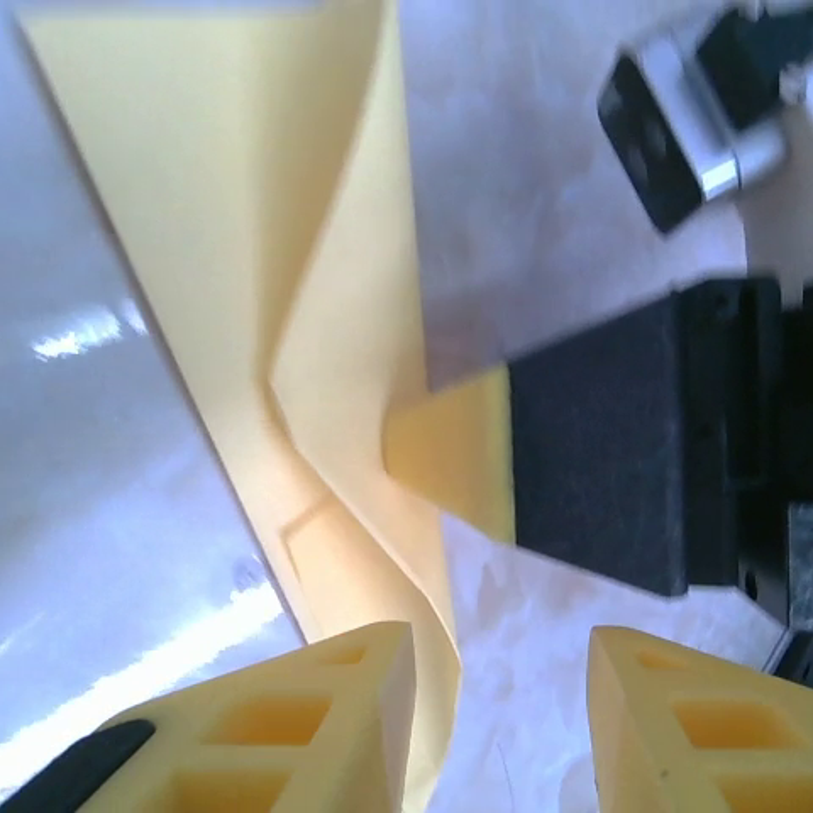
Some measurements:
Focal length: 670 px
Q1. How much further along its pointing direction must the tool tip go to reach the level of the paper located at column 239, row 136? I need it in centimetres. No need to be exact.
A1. 7 cm

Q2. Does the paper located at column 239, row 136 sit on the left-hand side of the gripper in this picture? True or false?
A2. True

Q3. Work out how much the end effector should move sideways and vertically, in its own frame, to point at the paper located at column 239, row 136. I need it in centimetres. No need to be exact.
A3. 5 cm to the left, then 6 cm up

